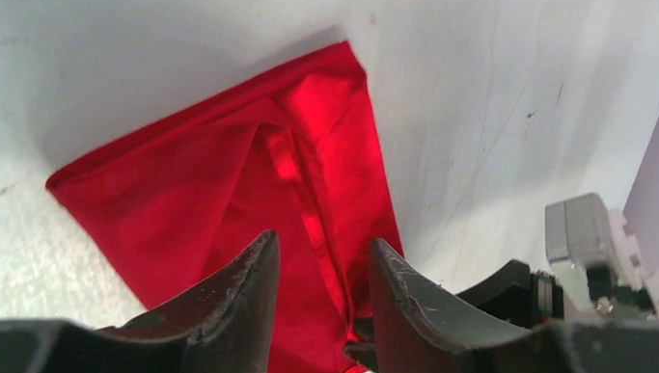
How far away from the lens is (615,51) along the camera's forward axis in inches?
16.15

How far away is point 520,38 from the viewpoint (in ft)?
0.995

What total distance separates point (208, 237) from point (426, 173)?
6.35 inches

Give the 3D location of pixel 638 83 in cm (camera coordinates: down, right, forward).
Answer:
(-11.9, 35.6, 47.9)

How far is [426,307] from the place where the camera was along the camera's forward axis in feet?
0.269

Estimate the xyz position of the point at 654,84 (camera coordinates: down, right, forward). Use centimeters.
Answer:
(-12.6, 40.1, 51.4)

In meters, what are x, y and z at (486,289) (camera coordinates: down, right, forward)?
(0.060, 0.091, 0.239)

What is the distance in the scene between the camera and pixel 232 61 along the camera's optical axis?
17.7 cm

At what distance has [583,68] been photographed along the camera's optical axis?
382mm

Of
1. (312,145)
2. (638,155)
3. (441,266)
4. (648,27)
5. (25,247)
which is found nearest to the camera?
(25,247)

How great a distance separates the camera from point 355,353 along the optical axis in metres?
0.269

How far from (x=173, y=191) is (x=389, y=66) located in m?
0.134

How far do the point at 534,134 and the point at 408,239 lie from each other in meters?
0.162

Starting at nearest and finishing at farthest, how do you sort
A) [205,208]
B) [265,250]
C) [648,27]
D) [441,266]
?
[265,250] < [205,208] < [441,266] < [648,27]

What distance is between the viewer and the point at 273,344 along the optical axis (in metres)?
0.245

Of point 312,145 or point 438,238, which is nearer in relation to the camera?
point 312,145

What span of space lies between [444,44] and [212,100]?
0.499 feet

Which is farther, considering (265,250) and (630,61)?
(630,61)

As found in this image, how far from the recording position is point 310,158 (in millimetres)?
214

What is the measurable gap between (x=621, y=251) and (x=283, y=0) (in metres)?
0.175

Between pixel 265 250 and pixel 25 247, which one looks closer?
pixel 265 250

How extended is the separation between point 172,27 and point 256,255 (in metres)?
0.098

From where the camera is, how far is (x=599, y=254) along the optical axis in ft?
0.535
